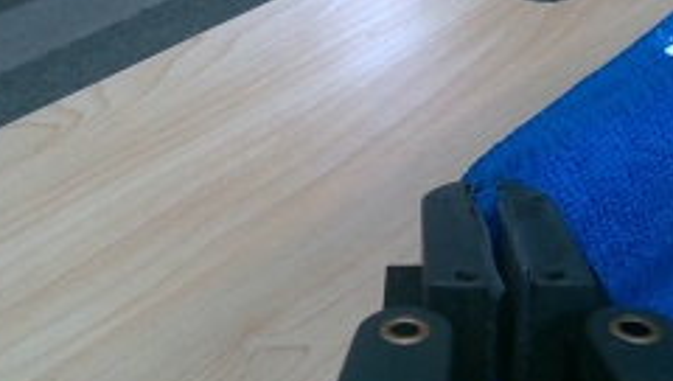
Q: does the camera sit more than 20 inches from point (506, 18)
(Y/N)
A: N
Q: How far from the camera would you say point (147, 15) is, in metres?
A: 1.35 metres
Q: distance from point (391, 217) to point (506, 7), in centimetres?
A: 16 centimetres
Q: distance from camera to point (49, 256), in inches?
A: 10 inches
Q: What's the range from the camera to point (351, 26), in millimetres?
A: 333 millimetres
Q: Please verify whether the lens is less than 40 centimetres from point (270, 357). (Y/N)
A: Y
